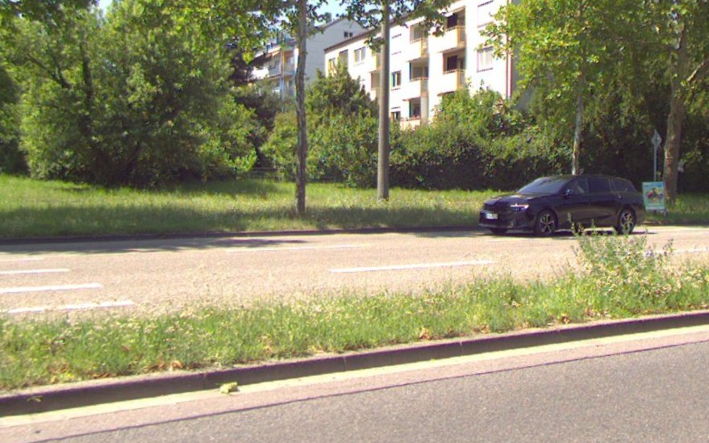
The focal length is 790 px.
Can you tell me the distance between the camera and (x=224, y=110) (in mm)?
43168

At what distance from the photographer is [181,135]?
36502 mm

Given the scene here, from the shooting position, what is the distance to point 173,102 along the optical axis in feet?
115

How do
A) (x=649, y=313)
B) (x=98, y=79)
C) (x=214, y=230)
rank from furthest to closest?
(x=98, y=79) → (x=214, y=230) → (x=649, y=313)

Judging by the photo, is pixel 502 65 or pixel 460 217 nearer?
pixel 460 217

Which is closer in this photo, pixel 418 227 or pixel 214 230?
pixel 214 230

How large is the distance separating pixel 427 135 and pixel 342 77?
23.7 metres

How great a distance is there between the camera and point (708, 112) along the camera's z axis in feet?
147

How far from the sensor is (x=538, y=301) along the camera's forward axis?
6.88 m

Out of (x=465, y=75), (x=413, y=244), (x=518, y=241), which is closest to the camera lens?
(x=413, y=244)

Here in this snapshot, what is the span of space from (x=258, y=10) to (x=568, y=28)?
9639 millimetres

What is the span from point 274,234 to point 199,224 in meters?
2.30

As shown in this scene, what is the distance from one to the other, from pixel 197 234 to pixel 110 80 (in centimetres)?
2220

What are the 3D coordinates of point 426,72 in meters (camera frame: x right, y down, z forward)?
(5.16, -10.37, 56.76)

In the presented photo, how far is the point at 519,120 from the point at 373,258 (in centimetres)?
3448

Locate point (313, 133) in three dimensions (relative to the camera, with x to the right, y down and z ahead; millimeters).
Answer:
(-2504, -5178, 48047)

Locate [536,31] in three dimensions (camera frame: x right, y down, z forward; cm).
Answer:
(575, -578, 2478)

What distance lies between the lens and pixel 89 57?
3432cm

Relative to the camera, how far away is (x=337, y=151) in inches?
1597

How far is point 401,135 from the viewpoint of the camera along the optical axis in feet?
132

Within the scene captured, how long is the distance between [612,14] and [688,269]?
25565 mm

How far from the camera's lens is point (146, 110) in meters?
34.8
